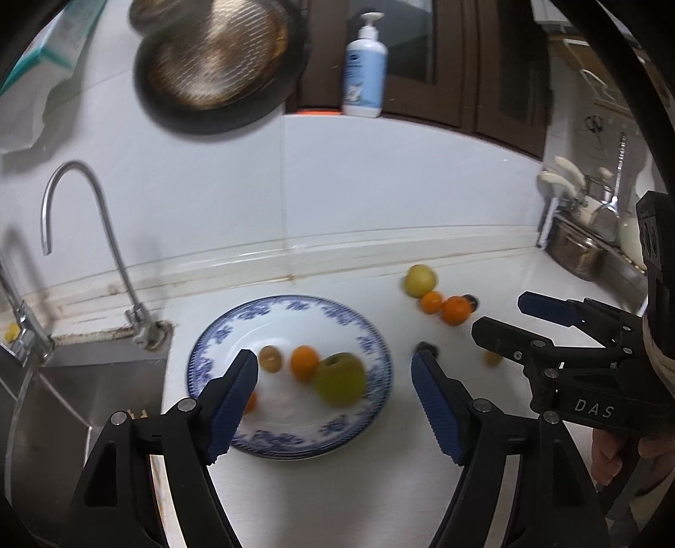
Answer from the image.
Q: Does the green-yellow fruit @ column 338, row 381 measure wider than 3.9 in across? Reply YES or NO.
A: NO.
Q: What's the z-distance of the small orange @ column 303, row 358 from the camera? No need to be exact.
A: 10 in.
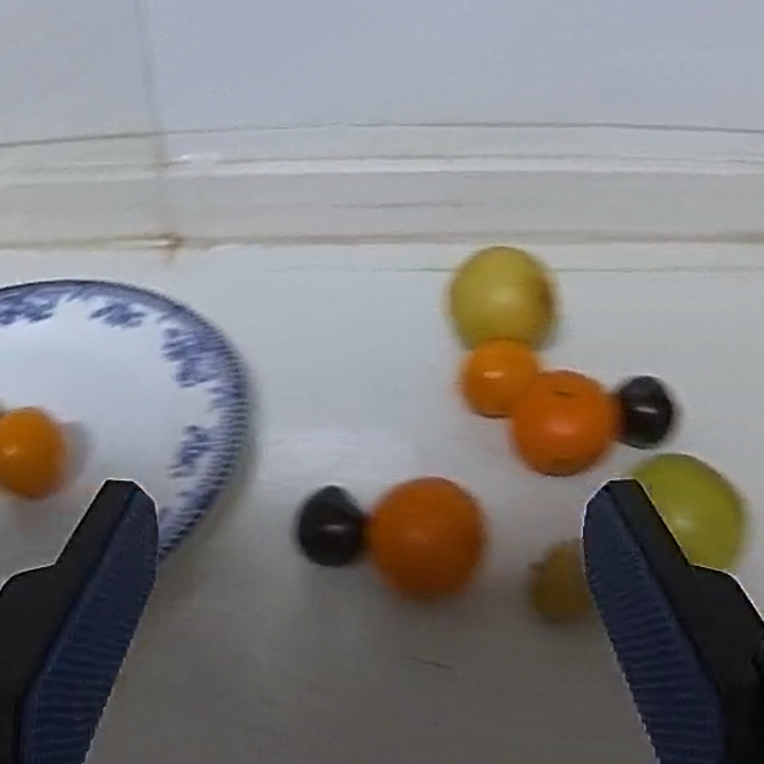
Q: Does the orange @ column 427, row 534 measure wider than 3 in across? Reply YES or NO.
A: NO.
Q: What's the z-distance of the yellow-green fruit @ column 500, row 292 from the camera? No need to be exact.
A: 13 in.
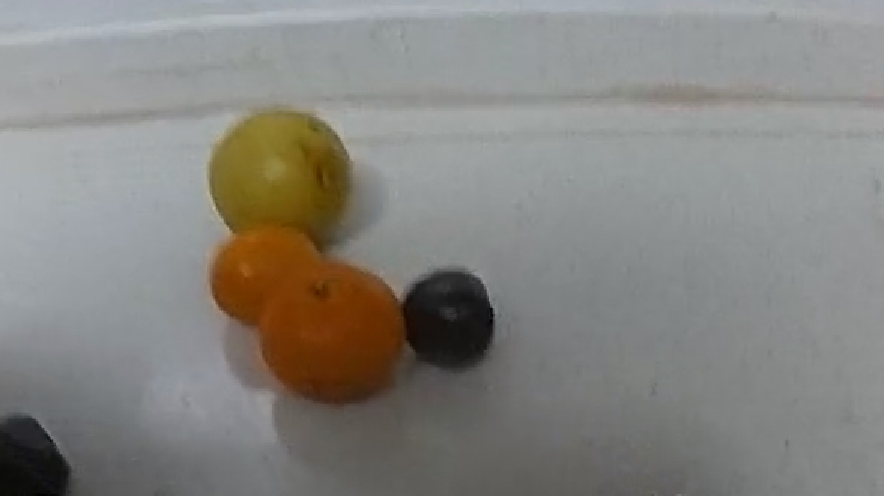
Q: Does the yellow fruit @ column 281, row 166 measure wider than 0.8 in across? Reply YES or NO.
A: YES.
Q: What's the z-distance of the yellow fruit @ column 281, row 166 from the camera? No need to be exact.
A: 12 in.
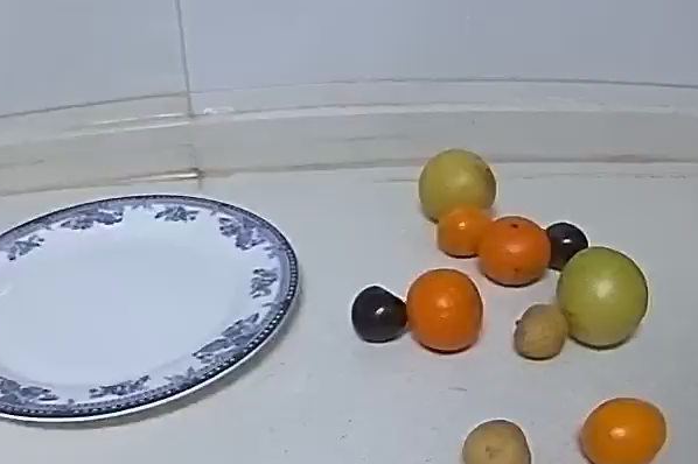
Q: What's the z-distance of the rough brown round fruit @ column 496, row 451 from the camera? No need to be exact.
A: 10 in.
